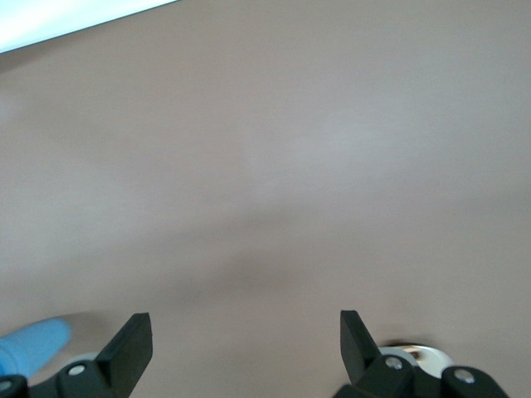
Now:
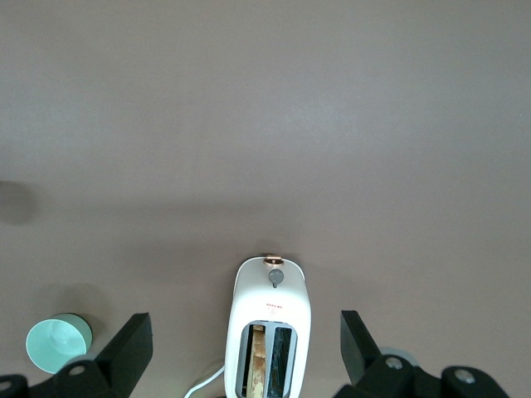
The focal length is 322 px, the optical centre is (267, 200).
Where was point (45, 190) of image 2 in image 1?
[114, 318]
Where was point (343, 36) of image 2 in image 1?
[420, 66]
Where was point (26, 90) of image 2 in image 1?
[77, 215]
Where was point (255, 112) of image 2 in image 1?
[333, 179]
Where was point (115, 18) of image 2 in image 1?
[155, 116]
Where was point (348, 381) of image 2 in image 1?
on the gripper
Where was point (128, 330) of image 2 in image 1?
on the gripper
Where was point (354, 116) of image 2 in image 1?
[457, 154]
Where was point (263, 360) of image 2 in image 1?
out of view
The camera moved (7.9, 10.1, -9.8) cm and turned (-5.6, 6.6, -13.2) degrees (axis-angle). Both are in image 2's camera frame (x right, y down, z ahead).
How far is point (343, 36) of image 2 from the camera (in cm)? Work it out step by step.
Same point in image 1: (420, 66)
Lens distortion: small
With the camera's turn undone = (420, 66) rotated by (5.6, -6.6, 13.2) degrees = (411, 71)
Shift in x = 411 - 343 = 68 px
Pixels from centre = 411 - 267 = 144 px
Depth = (focal length · move right - pixels from centre · move ahead) / shift = (322 · 7.9 - 144 · (-9.8)) / 68 = (2543.8 - (-1411.2)) / 68 = 3955 / 68 = 58.2 cm
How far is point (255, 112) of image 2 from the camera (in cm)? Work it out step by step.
Same point in image 1: (333, 179)
Lens distortion: small
With the camera's turn undone = (333, 179) rotated by (5.6, -6.6, 13.2) degrees = (302, 159)
Shift in x = 302 - 255 = 47 px
Pixels from centre = 302 - 267 = 35 px
Depth = (focal length · move right - pixels from centre · move ahead) / shift = (322 · 7.9 - 35 · (-9.8)) / 47 = (2543.8 - (-343)) / 47 = 2886.8 / 47 = 61.4 cm
